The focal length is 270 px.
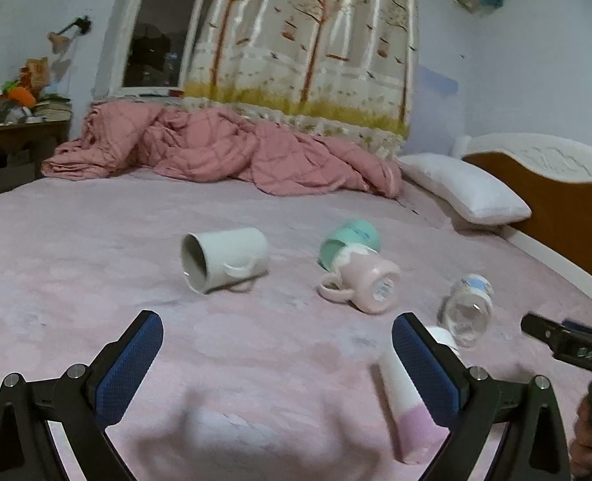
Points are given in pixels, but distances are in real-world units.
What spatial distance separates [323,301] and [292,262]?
12.1 centimetres

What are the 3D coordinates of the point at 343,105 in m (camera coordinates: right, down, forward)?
(0.240, -0.653, 1.201)

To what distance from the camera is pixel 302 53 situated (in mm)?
1142

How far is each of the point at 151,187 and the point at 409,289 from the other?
0.741m

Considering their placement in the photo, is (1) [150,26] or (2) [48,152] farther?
(1) [150,26]

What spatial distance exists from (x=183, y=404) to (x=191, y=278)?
0.204m

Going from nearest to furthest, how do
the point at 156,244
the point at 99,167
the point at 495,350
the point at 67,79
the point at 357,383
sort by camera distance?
the point at 357,383 < the point at 495,350 < the point at 156,244 < the point at 99,167 < the point at 67,79

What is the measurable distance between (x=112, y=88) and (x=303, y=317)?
66.87 inches

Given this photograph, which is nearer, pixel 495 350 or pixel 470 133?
pixel 495 350

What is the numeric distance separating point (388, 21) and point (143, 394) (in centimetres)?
161.2

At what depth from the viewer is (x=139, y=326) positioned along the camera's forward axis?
0.087m

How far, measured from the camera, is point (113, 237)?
0.407 meters

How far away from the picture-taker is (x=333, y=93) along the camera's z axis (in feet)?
3.900

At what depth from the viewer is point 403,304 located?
0.403 metres

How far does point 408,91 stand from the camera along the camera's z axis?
3.889 feet

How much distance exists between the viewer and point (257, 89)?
1.142 metres

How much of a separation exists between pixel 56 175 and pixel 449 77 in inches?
79.87

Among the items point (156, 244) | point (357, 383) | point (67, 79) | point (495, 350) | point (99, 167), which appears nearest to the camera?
point (357, 383)

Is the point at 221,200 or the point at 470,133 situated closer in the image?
the point at 221,200

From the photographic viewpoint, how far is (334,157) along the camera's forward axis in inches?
44.31

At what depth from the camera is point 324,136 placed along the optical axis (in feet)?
3.990

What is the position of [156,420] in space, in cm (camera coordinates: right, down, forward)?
(-9.9, 13.4, 14.9)

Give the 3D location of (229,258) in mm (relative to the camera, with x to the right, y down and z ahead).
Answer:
(-83, 23, 332)
